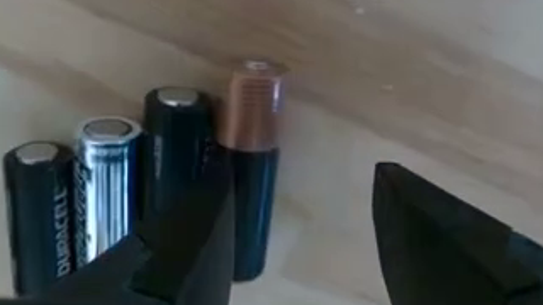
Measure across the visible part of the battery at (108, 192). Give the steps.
Real size ≈ 1.3 cm
Endpoints: (75, 191), (137, 193)
Apparent size = √((137 - 75)² + (193 - 191)²) = 62 px
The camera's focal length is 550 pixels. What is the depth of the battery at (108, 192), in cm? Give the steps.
Depth = focal length · real size / apparent size = 550 · 1.3 / 62 = 11.5 cm
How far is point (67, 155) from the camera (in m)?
0.12
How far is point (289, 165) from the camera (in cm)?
12.5
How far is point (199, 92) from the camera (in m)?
0.12
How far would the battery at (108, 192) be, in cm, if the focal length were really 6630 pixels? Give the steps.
Depth = focal length · real size / apparent size = 6630 · 1.3 / 62 = 139.0 cm
